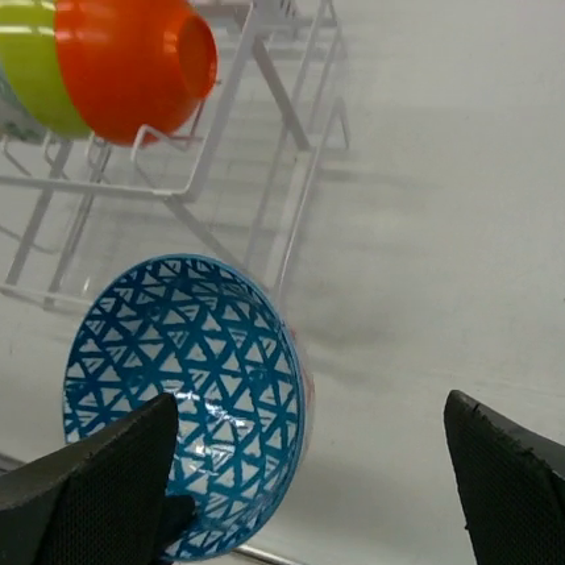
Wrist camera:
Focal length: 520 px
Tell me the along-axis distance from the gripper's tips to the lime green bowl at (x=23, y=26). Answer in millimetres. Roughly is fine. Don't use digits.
two hundred thirty millimetres
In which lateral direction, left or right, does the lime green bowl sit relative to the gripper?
left
